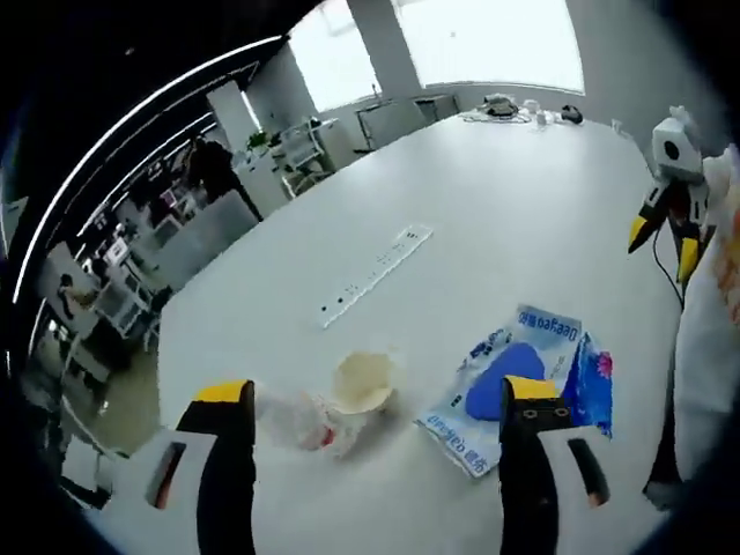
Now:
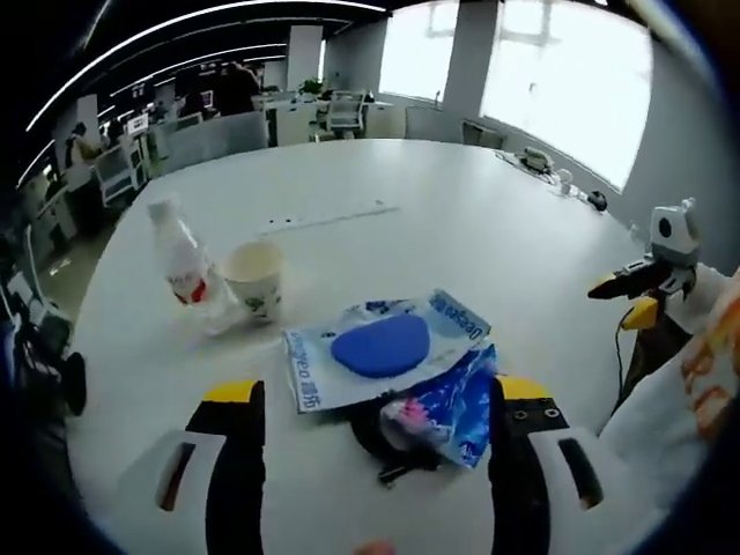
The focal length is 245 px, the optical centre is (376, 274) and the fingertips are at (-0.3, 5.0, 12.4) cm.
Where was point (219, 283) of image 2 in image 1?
[338, 417]
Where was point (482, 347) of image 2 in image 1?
[582, 342]
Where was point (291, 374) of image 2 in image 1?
[452, 454]
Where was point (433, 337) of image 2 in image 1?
[541, 354]
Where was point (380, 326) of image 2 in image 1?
[496, 367]
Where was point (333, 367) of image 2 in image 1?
[478, 426]
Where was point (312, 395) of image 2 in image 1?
[476, 460]
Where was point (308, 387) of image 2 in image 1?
[470, 456]
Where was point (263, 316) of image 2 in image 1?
[382, 414]
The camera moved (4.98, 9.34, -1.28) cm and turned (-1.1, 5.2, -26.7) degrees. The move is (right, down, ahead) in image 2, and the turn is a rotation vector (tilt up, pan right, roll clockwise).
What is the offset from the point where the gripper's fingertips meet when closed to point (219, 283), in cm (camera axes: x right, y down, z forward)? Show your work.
In image 1: (338, 417)
Lens distortion: too large to triangulate
Depth ≈ 22.1 cm
Right of the camera ≈ -16.7 cm
Down from the camera ≈ 1.0 cm
From the fingertips = (right, down, depth) − fingertips = (-16.7, 1.0, 22.1) − (-0.3, 5.0, 12.4) = (-16.4, -4.0, 9.7) cm
Would the fingertips close on that exact spot? no
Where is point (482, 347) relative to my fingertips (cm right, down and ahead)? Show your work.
In image 1: (582, 342)
Lens distortion: too large to triangulate
Depth ≈ 24.6 cm
Right of the camera ≈ 11.8 cm
Down from the camera ≈ 8.1 cm
From the fingertips = (right, down, depth) − fingertips = (11.8, 8.1, 24.6) − (-0.3, 5.0, 12.4) = (12.1, 3.1, 12.2) cm
Would the fingertips close on that exact spot? no
